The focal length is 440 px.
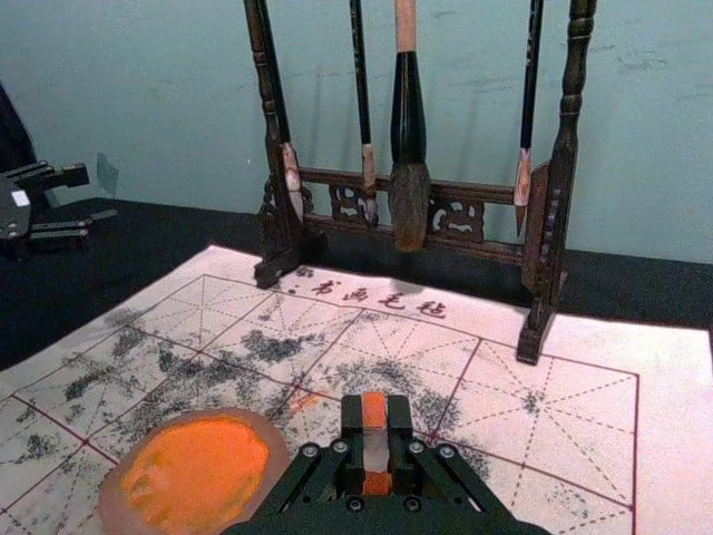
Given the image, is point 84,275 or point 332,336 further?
point 84,275

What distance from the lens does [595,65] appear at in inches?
14.13

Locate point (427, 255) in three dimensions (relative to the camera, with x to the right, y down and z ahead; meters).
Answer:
(0.075, -0.012, 0.449)

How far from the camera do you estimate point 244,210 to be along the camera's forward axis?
2.071ft

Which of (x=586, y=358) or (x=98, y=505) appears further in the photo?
(x=586, y=358)

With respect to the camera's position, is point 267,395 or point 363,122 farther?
point 363,122

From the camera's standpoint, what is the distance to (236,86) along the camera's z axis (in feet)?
1.78

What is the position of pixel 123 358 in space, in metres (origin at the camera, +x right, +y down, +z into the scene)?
(-0.190, 0.075, 0.359)

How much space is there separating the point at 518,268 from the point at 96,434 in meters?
0.36

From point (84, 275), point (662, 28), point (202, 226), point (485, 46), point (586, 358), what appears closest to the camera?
point (586, 358)

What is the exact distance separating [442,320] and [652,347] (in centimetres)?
14.4

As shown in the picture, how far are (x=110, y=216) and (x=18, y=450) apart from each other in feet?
0.56

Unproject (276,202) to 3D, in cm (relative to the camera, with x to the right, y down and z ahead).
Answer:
(-7.4, -6.3, 42.3)

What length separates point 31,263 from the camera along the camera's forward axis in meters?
0.55

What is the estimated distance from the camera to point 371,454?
5.70 inches

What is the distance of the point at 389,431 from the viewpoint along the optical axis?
0.477 feet

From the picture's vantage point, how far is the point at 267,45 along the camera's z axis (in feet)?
1.17

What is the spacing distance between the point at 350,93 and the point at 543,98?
7.73 inches

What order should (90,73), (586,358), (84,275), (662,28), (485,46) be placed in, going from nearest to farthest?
(586,358) → (662,28) → (485,46) → (84,275) → (90,73)

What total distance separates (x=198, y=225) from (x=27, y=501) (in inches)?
15.94

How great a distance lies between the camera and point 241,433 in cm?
25.6

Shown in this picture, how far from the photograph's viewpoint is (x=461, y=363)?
0.30 metres

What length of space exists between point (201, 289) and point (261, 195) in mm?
200
